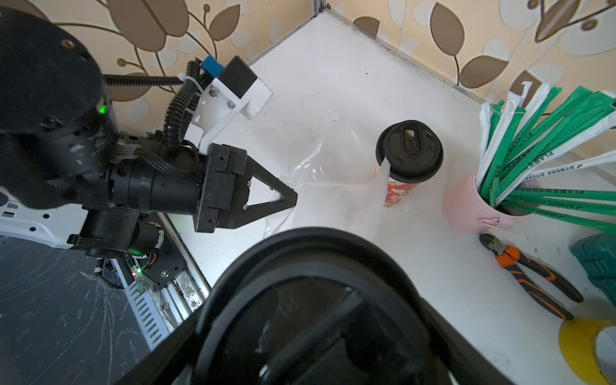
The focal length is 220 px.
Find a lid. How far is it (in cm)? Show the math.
Position in the image: (409, 143)
Opposite edges: (387, 128), (431, 176)
Apparent size = √((431 - 387)² + (176 - 128)²) = 65 px
Real size ≈ 8.5 cm
Distance from the camera = focal length × real size / apparent size = 220 × 8.5 / 65 = 28.8 cm
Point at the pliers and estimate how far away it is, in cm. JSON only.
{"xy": [508, 254], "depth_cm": 38.3}
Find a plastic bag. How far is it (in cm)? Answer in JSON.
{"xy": [338, 185], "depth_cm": 47.4}
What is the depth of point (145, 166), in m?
0.166
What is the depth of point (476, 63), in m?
0.497
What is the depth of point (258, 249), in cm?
7.3
